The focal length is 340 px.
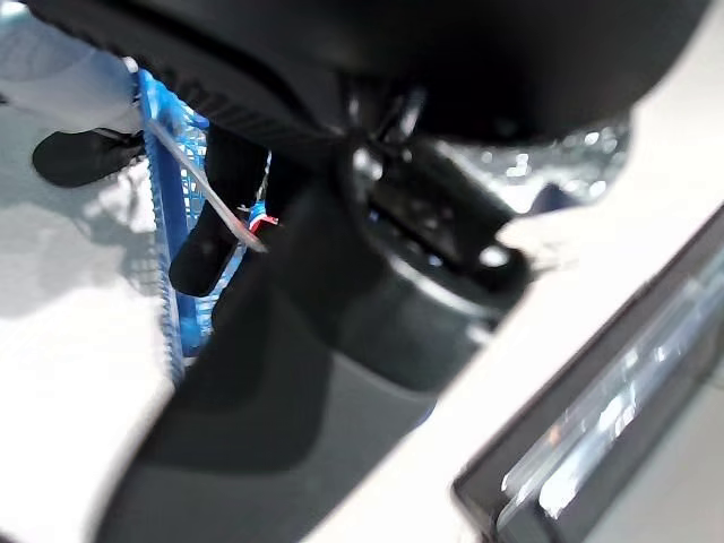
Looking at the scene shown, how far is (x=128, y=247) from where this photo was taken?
458 mm

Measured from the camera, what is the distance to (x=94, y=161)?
0.416m

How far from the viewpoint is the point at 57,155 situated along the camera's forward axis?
40.5 cm

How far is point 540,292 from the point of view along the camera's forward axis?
0.838 meters
